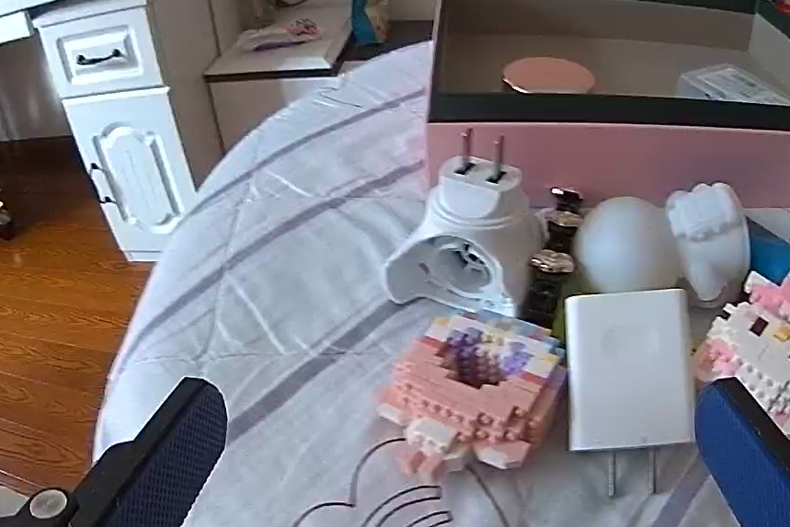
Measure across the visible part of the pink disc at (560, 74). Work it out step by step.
Actual size ≈ 4.5 cm
Edge pixels: (501, 74), (593, 74)
Apparent size = 593 - 501 = 92 px
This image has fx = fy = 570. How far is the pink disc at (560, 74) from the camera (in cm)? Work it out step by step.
Distance from the camera = focal length * actual size / apparent size = 570 * 4.5 / 92 = 27.9 cm
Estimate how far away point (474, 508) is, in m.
0.151
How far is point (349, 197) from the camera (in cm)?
27.5
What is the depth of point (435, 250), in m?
0.213
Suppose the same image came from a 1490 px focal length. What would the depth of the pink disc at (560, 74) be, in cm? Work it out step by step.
Distance from the camera = focal length * actual size / apparent size = 1490 * 4.5 / 92 = 72.9 cm
